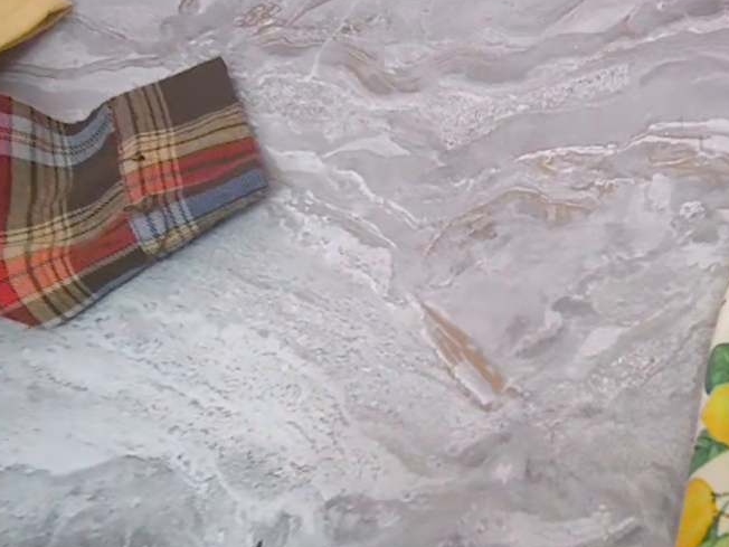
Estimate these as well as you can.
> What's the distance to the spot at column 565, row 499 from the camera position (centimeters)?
22.4
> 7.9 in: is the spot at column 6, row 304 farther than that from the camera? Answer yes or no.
yes
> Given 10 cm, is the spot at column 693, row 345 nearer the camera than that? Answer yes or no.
no
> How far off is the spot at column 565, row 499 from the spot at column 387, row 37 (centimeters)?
24.4
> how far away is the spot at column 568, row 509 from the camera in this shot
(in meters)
0.222
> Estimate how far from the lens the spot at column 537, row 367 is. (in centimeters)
25.4
